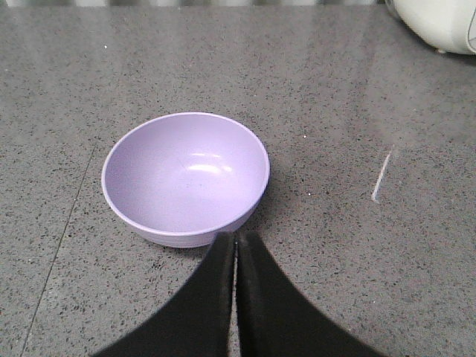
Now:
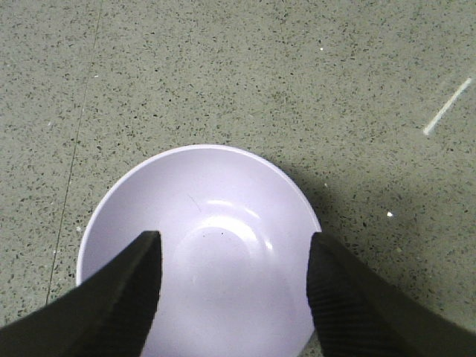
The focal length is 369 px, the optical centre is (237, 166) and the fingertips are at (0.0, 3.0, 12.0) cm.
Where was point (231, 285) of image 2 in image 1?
[201, 199]
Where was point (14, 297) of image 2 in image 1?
[39, 227]
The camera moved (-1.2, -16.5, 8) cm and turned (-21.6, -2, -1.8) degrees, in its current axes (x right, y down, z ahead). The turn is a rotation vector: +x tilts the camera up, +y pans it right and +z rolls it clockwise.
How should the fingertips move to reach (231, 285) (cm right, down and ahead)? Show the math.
In image 1: (201, 199)
Lens distortion: small
With the camera's turn undone = (201, 199) rotated by (21.6, 2, 1.8) degrees = (214, 56)
Shift in y = 56 − 285 = -229 px
Pixels from centre = 56 − 166 = -110 px
Depth = (focal length × move down − pixels from centre × move ahead) / shift = (369 × (-16.5) − (-110) × 8) / (-229) = (-6088.5 − (-880)) / (-229) = -5208.5 / (-229) = 22.7 cm
Right of the camera = (x − centre x) × depth / focal length = (231 − 237) × 22.7 / 369 = -0.4 cm
Down from the camera = (y − centre y) × depth / focal length = (285 − 166) × 22.7 / 369 = 7.3 cm
Offset = (right, down, depth) − fingertips = (-0.4, 7.3, 22.7) − (0.0, 3.0, 12.0) = (-0.4, 4.3, 10.7) cm
Between the fingers? no
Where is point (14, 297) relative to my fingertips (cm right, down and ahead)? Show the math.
In image 1: (39, 227)
Lens distortion: small
With the camera's turn undone = (39, 227) rotated by (21.6, 2, 1.8) degrees = (53, 80)
Shift in y = 80 − 297 = -217 px
Pixels from centre = 80 − 166 = -86 px
Depth = (focal length × move down − pixels from centre × move ahead) / shift = (369 × (-16.5) − (-86) × 8) / (-217) = (-6088.5 − (-688)) / (-217) = -5400.5 / (-217) = 24.9 cm
Right of the camera ≈ -14.9 cm
Down from the camera ≈ 8.7 cm
Offset = (right, down, depth) − fingertips = (-14.9, 8.7, 24.9) − (0.0, 3.0, 12.0) = (-14.9, 5.7, 12.9) cm
Between the fingers? no
